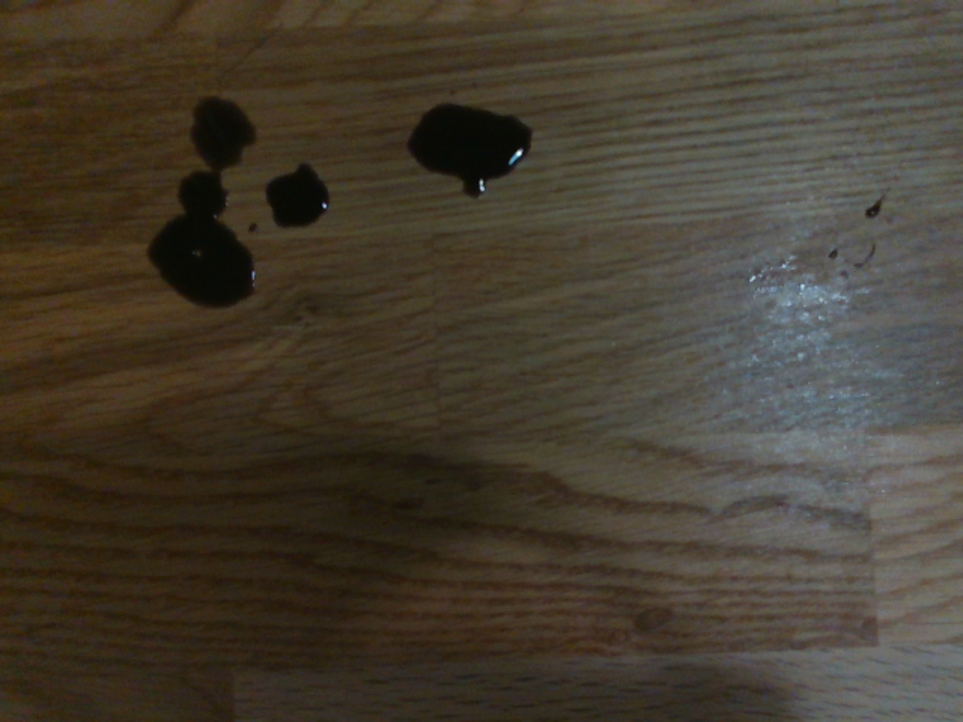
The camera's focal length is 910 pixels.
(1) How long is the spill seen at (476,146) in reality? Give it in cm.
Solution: Approximately 2.3 cm
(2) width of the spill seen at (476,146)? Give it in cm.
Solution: Approximately 1.6 cm
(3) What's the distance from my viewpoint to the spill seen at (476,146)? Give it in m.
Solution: Approximately 0.206 m
